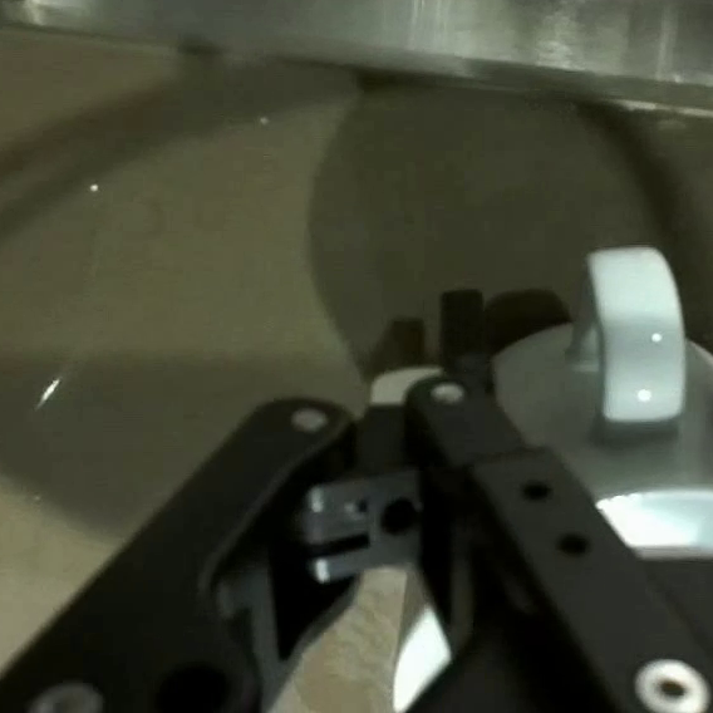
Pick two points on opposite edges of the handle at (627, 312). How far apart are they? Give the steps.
Physical span ~ 2.9 cm
Opposite edges: (627, 247), (627, 424)
Span in pixels = 424 - 247 = 177 px
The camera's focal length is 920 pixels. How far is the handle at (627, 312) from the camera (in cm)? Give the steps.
Depth = focal length * physical span / span in pixels = 920 * 2.9 / 177 = 15.1 cm
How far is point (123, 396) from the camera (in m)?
0.213
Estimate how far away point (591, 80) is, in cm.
19.6
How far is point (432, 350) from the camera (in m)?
0.210
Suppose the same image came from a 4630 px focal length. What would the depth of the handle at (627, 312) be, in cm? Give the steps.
Depth = focal length * physical span / span in pixels = 4630 * 2.9 / 177 = 75.9 cm
